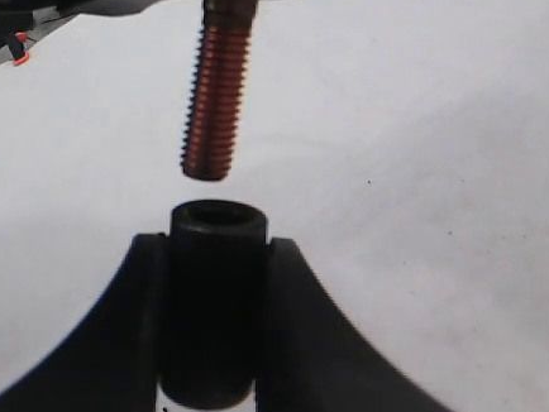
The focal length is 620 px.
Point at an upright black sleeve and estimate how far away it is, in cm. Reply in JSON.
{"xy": [214, 301], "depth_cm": 10.6}
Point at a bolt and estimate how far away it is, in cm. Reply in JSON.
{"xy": [218, 104], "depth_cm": 10.8}
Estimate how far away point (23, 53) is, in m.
0.63
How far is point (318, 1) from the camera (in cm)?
47.5
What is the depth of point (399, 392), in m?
0.07
